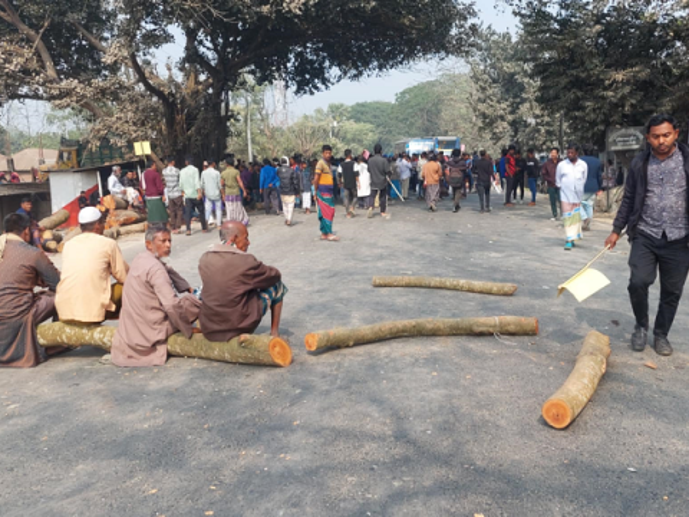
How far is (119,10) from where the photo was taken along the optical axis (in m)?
17.6

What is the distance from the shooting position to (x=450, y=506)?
3.02 meters

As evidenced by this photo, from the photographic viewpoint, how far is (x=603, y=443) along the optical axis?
361 centimetres

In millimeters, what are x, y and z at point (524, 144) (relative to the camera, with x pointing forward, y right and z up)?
(32580, 9358, 5923)

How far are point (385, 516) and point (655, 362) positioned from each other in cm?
297

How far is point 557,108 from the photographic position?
18586 mm

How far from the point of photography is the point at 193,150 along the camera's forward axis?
21.0 meters

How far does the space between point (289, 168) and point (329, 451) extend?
12.3 metres

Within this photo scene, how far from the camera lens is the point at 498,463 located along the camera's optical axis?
3418 mm

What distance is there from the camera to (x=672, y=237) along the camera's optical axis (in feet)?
15.9

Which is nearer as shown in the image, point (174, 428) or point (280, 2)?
point (174, 428)

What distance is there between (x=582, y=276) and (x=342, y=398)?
2129 millimetres

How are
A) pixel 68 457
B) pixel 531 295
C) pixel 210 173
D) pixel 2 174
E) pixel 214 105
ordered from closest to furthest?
pixel 68 457 → pixel 531 295 → pixel 210 173 → pixel 214 105 → pixel 2 174

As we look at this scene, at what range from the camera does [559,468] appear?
3333 mm

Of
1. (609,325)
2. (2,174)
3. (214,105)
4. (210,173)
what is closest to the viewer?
(609,325)

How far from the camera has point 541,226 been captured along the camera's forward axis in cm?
1412

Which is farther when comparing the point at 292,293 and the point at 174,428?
the point at 292,293

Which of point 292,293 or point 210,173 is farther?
point 210,173

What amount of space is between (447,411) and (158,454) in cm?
181

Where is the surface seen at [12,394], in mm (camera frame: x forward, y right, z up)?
(5056, -2612, -1067)

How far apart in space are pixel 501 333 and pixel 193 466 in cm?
310

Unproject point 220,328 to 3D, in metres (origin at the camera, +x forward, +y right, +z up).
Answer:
(5.18, -1.01, -0.57)

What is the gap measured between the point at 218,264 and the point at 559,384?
276cm
